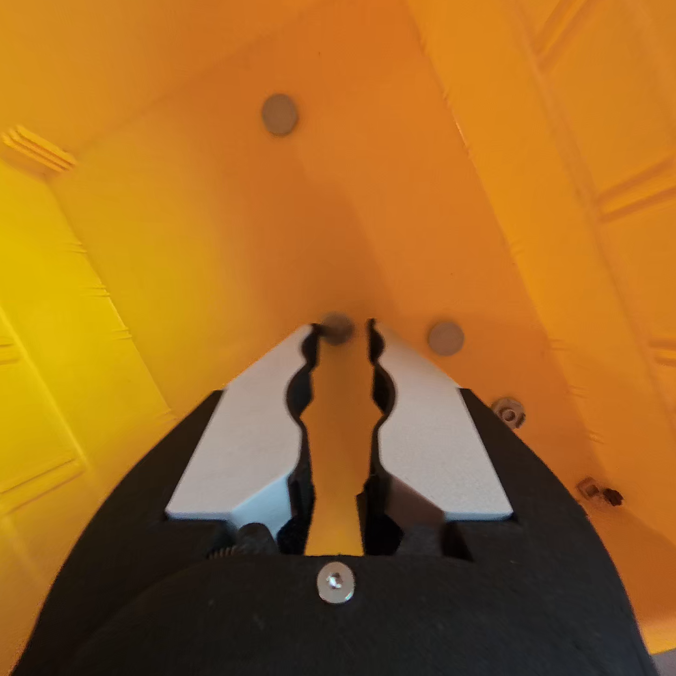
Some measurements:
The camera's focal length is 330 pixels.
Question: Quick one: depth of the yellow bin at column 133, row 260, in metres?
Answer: 0.165

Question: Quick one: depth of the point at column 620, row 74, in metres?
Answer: 0.078

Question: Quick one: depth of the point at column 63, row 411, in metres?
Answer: 0.125

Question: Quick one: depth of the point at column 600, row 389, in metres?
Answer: 0.128

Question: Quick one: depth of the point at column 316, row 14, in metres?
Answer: 0.147

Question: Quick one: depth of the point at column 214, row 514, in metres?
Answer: 0.062

